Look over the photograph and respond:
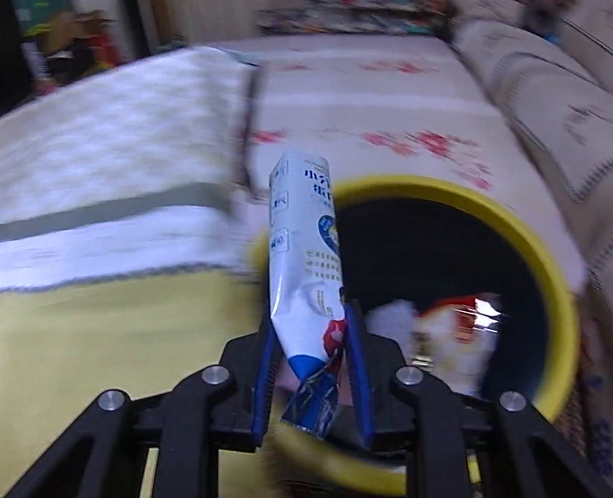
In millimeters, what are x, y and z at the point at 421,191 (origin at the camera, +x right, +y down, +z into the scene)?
(95, -47, 268)

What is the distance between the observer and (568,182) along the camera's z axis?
2.402 feet

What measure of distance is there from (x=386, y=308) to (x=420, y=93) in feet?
4.35

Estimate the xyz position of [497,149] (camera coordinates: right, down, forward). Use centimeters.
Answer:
(68.7, -34.9, 105.0)

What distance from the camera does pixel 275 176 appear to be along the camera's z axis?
0.15 metres

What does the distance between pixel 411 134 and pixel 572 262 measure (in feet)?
2.29

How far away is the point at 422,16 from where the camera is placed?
1.87 m

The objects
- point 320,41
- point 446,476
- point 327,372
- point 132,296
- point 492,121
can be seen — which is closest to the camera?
point 446,476

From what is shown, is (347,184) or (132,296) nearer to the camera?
(132,296)

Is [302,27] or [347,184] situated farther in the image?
[302,27]

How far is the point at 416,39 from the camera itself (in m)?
1.85

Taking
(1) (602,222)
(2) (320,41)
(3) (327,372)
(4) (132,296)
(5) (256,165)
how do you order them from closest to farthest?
(3) (327,372) → (4) (132,296) → (1) (602,222) → (5) (256,165) → (2) (320,41)

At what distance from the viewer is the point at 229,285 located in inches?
6.82

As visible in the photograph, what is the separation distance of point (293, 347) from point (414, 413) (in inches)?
1.75

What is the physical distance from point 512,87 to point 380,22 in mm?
1309

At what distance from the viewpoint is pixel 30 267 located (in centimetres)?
18.2

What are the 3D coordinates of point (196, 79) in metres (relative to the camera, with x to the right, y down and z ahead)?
(-0.114, -0.172, 0.304)

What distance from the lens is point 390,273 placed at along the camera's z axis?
0.31m

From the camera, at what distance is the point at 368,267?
30.2 centimetres

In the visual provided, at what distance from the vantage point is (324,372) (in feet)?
0.34

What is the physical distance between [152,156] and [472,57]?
1.70 meters

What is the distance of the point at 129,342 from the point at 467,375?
0.802 ft

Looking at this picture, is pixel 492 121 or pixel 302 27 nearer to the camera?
pixel 492 121
